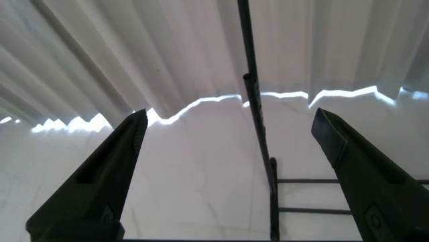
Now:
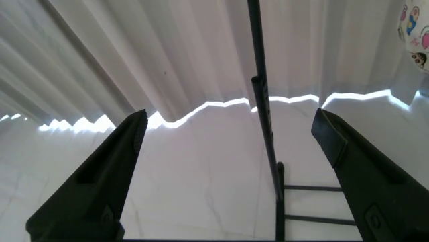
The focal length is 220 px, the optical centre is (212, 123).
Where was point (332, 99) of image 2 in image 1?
[322, 96]
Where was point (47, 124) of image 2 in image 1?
[42, 124]
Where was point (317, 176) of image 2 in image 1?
[308, 170]
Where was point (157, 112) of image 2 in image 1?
[152, 109]
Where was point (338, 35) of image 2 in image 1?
[326, 34]
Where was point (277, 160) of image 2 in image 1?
[270, 155]
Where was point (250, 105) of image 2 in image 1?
[242, 100]
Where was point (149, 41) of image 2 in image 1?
[144, 40]
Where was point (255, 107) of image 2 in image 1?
[247, 102]
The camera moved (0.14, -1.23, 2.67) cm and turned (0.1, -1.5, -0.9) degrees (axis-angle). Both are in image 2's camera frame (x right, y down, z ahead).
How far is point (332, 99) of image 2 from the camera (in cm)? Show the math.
Same point in image 1: (322, 96)
Lens distortion: small
Without the rotation = (322, 96) rotated by (-0.1, 1.5, 0.9) degrees = (330, 98)
Disparity in x = 330 - 332 = -2 px, too small to triangulate
Depth ≈ 122.9 cm
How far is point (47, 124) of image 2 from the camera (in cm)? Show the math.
Same point in image 1: (42, 124)
Lens distortion: small
Without the rotation = (42, 124) rotated by (-0.1, 1.5, 0.9) degrees = (51, 122)
Disparity in x = 51 - 47 = 4 px, too small to triangulate
Depth ≈ 172.6 cm
